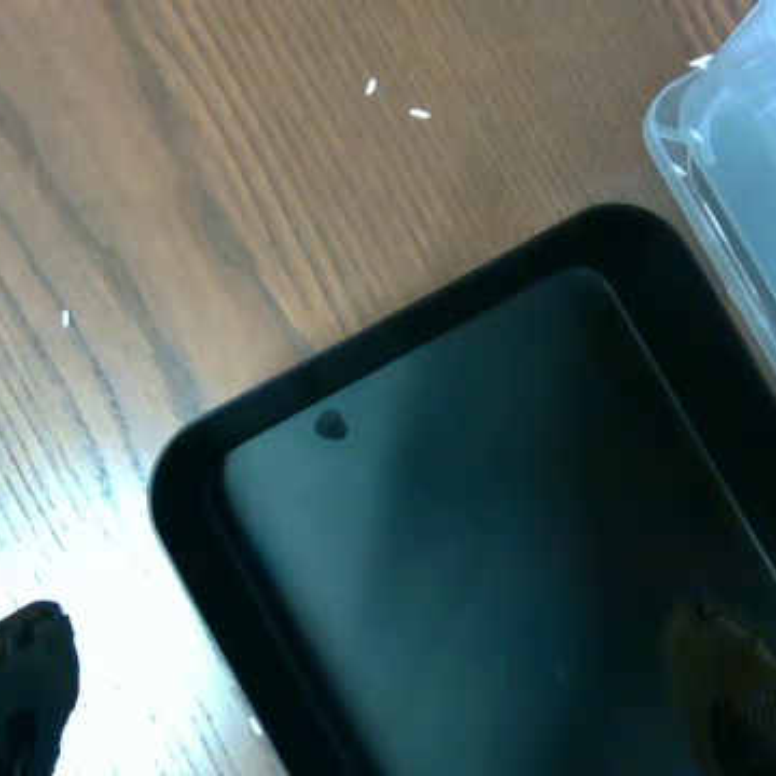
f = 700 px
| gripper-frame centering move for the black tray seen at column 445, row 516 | 2.8 centimeters right, 7.8 centimeters down |
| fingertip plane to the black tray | 13.3 centimeters |
